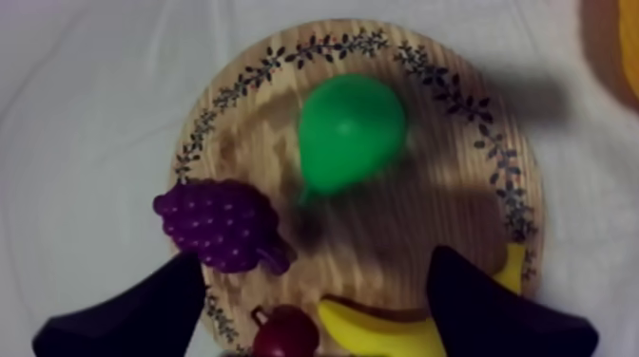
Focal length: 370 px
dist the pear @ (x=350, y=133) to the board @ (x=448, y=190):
8 cm
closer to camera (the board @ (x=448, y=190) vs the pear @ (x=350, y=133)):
The pear
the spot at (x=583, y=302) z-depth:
20 cm
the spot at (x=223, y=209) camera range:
25 cm
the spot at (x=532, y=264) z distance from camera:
20 cm
